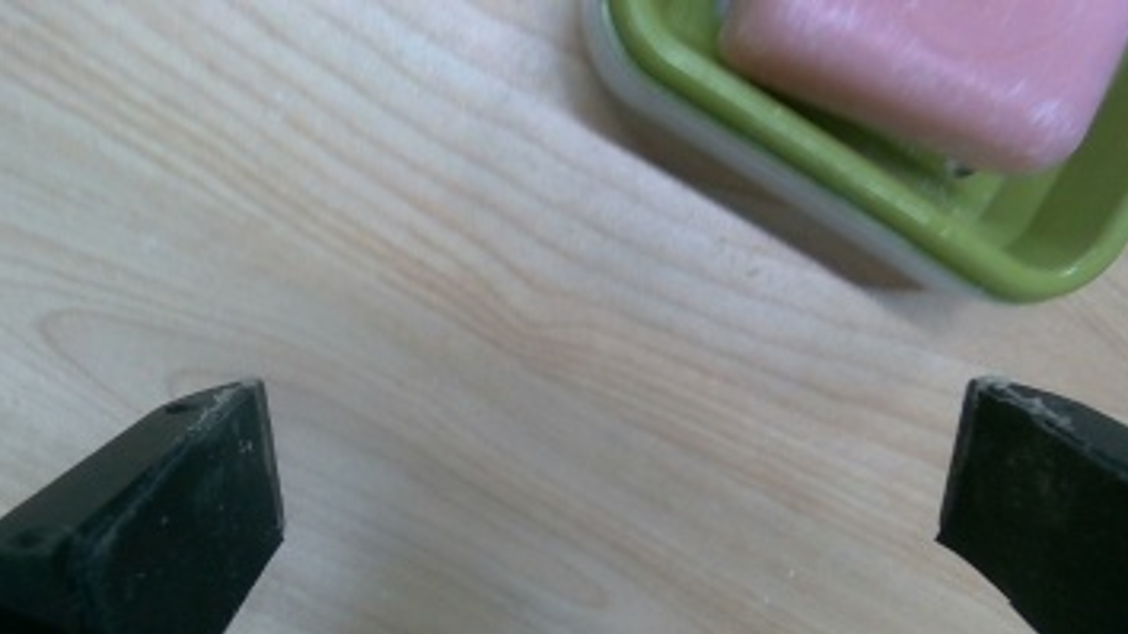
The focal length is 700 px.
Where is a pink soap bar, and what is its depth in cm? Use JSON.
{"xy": [970, 74], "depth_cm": 12.8}
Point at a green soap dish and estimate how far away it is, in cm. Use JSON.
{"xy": [954, 237], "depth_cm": 14.0}
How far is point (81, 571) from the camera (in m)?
0.051
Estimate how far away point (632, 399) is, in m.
0.183
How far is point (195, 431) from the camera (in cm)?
6.8
